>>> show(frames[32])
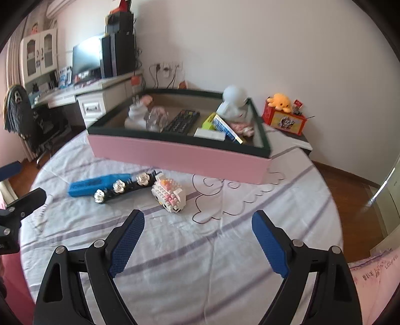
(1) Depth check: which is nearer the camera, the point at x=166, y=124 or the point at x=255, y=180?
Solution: The point at x=255, y=180.
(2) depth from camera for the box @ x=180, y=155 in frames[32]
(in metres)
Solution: 0.197 m.
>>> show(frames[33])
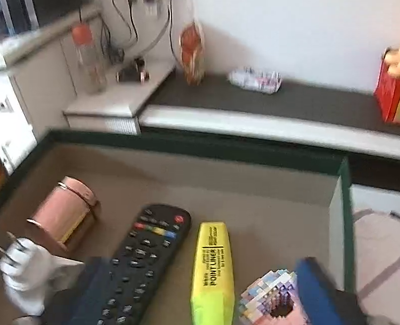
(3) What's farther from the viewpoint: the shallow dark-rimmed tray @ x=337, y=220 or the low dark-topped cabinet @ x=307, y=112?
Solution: The low dark-topped cabinet.
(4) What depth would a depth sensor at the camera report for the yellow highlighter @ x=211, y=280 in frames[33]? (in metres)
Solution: 0.182 m.
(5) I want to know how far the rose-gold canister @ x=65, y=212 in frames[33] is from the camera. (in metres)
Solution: 0.226 m.
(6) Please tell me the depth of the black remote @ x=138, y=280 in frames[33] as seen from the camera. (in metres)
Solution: 0.199 m.
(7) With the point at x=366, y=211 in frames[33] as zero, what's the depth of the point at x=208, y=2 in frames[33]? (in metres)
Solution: 0.775 m.
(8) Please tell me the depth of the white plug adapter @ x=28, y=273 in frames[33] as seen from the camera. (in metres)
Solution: 0.165 m.
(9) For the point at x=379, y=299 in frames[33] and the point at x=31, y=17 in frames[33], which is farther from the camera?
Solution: The point at x=31, y=17 in frames[33].
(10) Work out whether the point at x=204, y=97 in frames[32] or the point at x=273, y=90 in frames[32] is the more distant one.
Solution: The point at x=273, y=90 in frames[32].
